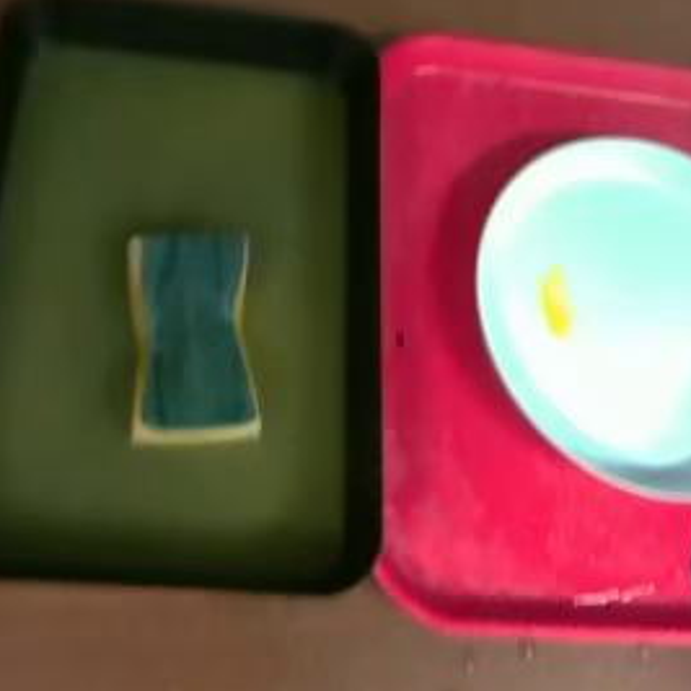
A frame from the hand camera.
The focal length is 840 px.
the sponge width across: 4.4 centimetres
range the sponge located at (187, 267) to the narrow dark green plastic tray located at (221, 40): 13.1 centimetres
the sponge length: 9.4 centimetres
